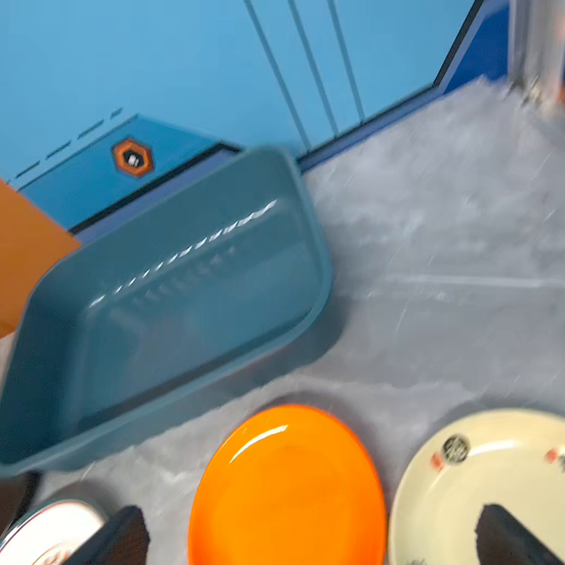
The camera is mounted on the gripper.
In this picture, the orange plate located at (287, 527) is left of the gripper or right? Tell me briefly.
Answer: From what I can see, left.
In the end effector frame, what up/down move lines me up with the orange plate? Tell me briefly.
Answer: 16.6 cm down in the tool frame.
Does the TCP fall short of the orange plate after 5 cm along its heading? Return a boolean.
Answer: true
